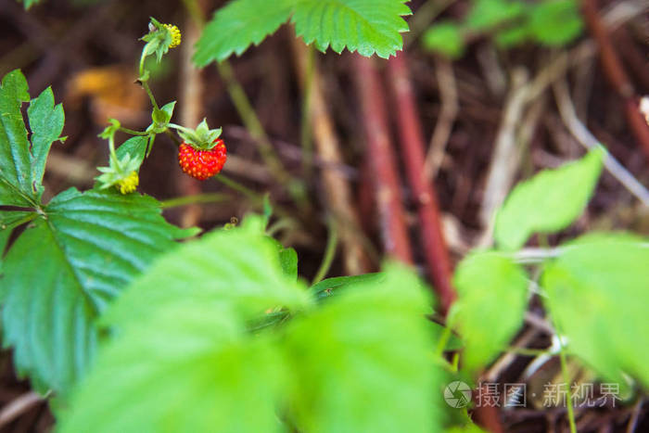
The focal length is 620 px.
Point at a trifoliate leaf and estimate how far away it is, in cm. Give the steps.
Pixel: (488, 305)
Opposite edges: (477, 371), (495, 252)
Size in pixels = sqrt((495 - 477)^2 + (371 - 252)^2) = 120 px
Actual size: about 2.4 cm
Depth = focal length * actual size / size in pixels = 620 * 2.4 / 120 = 12.4 cm
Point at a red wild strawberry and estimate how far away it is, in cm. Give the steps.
Pixel: (202, 159)
Opposite edges: (178, 162), (226, 157)
Size in pixels = sqrt((226 - 178)^2 + (162 - 157)^2) = 48 px
Actual size: about 1.2 cm
Depth = focal length * actual size / size in pixels = 620 * 1.2 / 48 = 15.5 cm
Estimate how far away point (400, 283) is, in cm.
10.4
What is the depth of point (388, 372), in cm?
10.1
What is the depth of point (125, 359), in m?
0.104
